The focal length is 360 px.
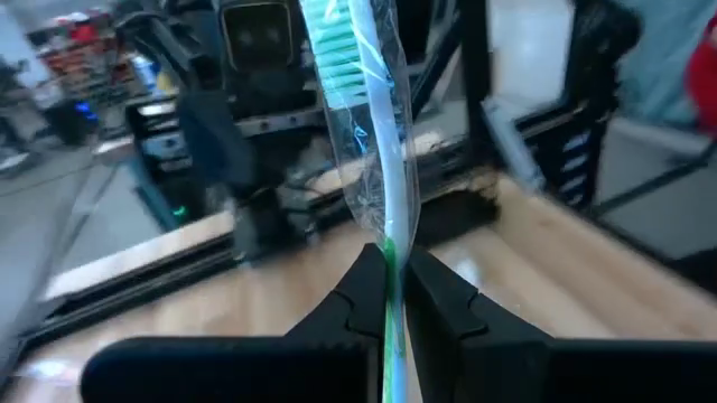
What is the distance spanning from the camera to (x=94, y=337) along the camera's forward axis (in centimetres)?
49.0

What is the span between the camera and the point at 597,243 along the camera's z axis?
0.408 meters

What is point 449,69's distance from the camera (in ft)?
1.665

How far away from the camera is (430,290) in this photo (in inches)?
2.99

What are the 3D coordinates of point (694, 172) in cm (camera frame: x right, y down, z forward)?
(158.2, -15.3, 170.2)

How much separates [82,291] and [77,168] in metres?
4.644

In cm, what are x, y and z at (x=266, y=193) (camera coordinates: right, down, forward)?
(-13.3, -1.7, 51.3)

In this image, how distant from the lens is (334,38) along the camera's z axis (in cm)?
8.8

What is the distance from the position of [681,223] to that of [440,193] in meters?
1.494

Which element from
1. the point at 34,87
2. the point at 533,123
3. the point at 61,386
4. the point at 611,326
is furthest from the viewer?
the point at 34,87

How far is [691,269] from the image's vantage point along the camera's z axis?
0.351 meters

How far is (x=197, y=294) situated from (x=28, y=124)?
502.6cm

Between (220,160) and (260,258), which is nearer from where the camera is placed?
(220,160)

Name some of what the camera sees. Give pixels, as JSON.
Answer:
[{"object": "wrapped toothbrush", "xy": [375, 168]}]

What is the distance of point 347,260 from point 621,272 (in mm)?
310

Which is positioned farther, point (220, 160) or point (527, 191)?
point (527, 191)

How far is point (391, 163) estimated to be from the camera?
91 millimetres

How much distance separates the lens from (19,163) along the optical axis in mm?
4042
